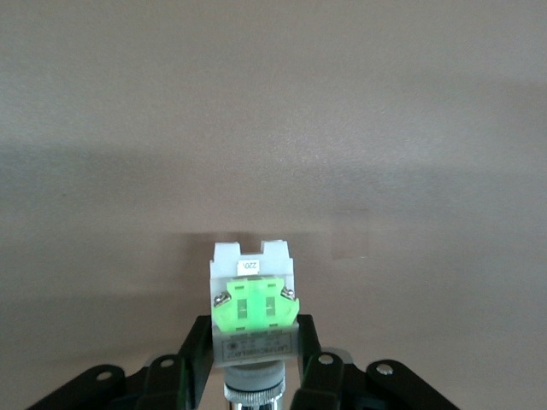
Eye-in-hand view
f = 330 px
Question: how far is the spot at column 352, row 141 from the spot at column 16, row 207 in real life
Roughly is fine.
Answer: The distance is about 173 mm.

Question: At what distance from the camera does the spot at column 282, row 182 appear? Roughly is fine.
Answer: Looks like 182 mm.

Question: Say how far the spot at column 38, row 122 is from the spot at column 339, row 224. Roughly is fine.
Answer: I get 161 mm.

Question: what depth is the spot at column 352, row 141 at
Roughly is fine.
Answer: The spot at column 352, row 141 sits about 188 mm away.

Question: Quick one: depth of the spot at column 85, row 322? Roughly is fine.
Answer: 169 mm from the camera.

Question: how far is it the spot at column 85, row 322 to the spot at column 43, row 336
Roughly is fine.
Answer: About 20 mm.

Question: Need depth of the spot at column 16, row 207 from the camera. Roughly is fine.
Answer: It's 155 mm away.

